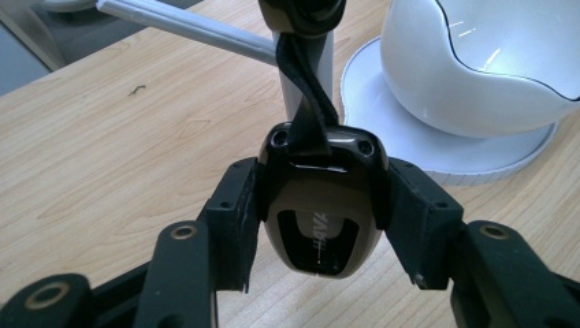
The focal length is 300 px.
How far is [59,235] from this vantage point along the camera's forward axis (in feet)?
0.73

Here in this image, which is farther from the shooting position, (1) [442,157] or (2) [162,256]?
(1) [442,157]

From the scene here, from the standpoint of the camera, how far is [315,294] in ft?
0.61

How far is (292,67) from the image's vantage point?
0.08 m

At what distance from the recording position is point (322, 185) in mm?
92

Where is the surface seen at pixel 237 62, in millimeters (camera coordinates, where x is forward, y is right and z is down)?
(309, -55, -106)

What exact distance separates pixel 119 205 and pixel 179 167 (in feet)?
0.18

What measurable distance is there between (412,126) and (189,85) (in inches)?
8.39

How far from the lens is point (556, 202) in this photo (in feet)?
0.66

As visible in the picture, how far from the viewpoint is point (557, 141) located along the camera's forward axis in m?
0.23

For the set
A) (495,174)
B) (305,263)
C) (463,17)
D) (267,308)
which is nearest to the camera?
(305,263)

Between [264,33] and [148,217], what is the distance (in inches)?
9.05

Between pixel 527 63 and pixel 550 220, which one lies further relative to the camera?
pixel 527 63

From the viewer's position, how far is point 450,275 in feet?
0.24

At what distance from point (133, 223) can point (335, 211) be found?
187 millimetres

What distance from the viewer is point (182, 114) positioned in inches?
10.92

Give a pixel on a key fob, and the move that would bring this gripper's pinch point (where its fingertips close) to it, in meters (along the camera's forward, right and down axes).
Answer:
(319, 224), offset (-0.010, 0.001, 0.014)

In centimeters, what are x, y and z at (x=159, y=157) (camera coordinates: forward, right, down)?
(25.3, -11.2, -0.5)
